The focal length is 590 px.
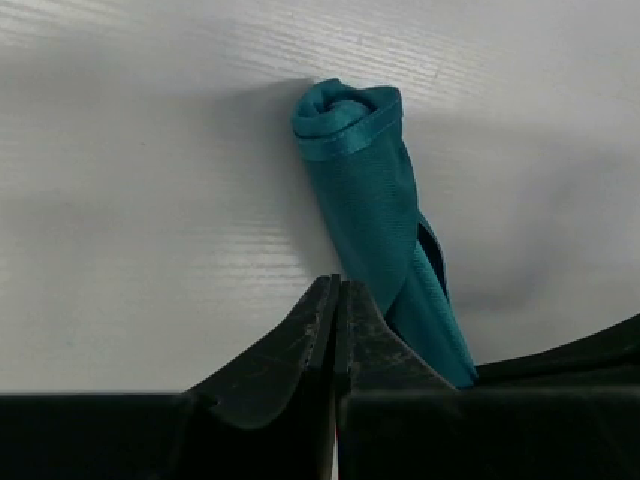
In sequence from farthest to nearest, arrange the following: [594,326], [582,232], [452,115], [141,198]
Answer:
[594,326] → [582,232] → [452,115] → [141,198]

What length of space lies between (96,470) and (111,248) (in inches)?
9.25

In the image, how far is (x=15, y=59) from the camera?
0.22 meters

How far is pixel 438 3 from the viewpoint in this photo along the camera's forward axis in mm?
280

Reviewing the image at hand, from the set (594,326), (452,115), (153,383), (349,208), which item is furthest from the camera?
(594,326)

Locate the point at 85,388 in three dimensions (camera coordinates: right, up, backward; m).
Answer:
(-0.103, -0.065, -0.267)

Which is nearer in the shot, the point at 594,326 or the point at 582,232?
the point at 582,232

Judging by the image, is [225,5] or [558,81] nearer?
[225,5]

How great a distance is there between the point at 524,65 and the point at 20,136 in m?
0.25

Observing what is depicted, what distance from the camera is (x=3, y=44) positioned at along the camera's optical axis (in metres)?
0.22

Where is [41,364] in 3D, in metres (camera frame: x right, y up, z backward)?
(-0.117, -0.052, -0.256)

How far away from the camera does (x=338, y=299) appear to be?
124mm

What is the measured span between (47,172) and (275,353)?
0.590ft

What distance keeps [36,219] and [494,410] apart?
242 mm

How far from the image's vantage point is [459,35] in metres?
0.29

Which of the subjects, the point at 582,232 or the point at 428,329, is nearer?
the point at 428,329

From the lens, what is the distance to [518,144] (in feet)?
1.06

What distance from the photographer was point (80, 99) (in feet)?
0.77

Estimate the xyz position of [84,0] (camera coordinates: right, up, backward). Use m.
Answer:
(-0.089, 0.091, -0.224)

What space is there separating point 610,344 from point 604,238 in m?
0.16

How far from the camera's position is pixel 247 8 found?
247 mm

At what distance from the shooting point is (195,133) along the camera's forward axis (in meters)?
0.25

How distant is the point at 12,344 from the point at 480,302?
0.24 meters
